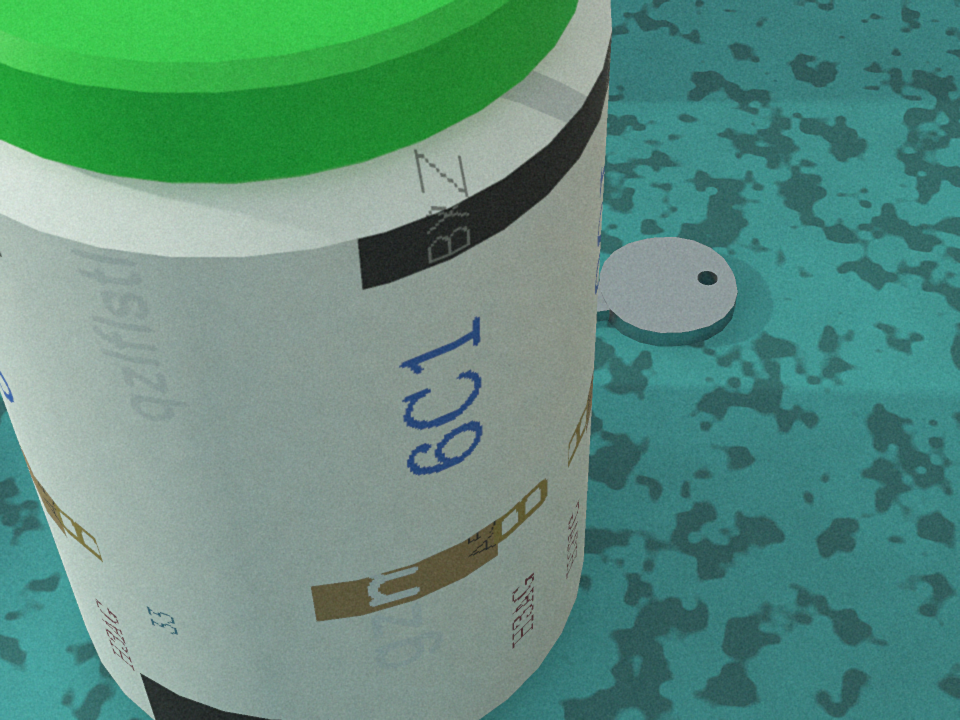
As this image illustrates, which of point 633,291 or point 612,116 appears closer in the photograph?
point 633,291

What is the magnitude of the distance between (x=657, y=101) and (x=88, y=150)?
0.21 meters

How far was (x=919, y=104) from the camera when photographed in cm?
34.9

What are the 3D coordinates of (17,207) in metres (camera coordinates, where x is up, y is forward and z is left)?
(0.016, 0.162, 0.048)

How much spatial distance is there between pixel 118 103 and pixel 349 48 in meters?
0.02

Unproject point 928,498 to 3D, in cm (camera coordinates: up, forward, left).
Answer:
(-2.4, 27.5, -7.8)

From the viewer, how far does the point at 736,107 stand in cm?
35.0

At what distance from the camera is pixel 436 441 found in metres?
0.19

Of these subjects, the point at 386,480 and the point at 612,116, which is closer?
the point at 386,480

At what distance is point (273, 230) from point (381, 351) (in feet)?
0.07

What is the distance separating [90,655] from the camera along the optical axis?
25.7 cm

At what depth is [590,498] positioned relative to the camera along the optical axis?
277 mm

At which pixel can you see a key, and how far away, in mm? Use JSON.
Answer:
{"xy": [666, 291], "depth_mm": 306}

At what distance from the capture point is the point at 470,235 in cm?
16.7

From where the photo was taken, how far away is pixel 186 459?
18.3 centimetres

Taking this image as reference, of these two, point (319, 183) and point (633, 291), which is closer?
point (319, 183)

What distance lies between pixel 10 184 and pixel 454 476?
2.53 inches

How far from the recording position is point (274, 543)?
194 millimetres
